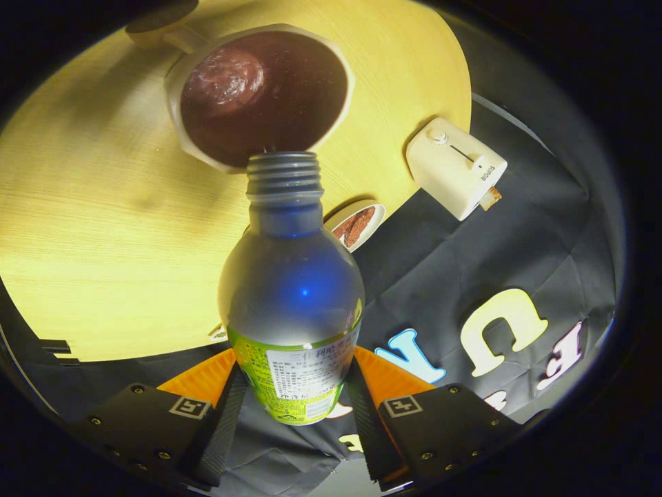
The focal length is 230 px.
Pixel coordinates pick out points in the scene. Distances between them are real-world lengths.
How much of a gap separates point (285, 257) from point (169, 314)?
0.44 m

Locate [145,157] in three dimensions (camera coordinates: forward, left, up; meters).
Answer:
(0.141, 0.167, 0.102)

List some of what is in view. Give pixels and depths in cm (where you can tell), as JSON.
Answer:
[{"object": "small white toaster", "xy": [455, 168], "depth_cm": 34.9}, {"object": "coaster", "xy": [356, 224], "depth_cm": 52.4}, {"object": "round wooden bench", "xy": [90, 242]}, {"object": "cup", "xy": [261, 96]}, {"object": "bottle", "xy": [291, 296], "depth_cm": 7.4}]

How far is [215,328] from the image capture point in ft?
1.75

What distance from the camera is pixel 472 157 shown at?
0.33 meters

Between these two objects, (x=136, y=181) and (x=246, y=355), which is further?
(x=136, y=181)

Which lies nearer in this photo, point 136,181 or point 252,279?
point 252,279

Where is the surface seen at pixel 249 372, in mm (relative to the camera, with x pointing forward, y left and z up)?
(92, 39, -72)

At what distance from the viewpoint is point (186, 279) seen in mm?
316

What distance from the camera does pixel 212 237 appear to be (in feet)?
0.94

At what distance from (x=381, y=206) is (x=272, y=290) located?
486 millimetres

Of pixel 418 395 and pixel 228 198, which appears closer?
pixel 418 395

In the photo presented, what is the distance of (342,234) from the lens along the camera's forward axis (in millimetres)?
522

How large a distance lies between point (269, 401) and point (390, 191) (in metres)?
0.54

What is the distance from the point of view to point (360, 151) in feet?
1.11

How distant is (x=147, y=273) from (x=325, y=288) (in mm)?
305

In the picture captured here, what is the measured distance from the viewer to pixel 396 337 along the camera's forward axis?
26.81 inches

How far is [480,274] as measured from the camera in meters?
0.59
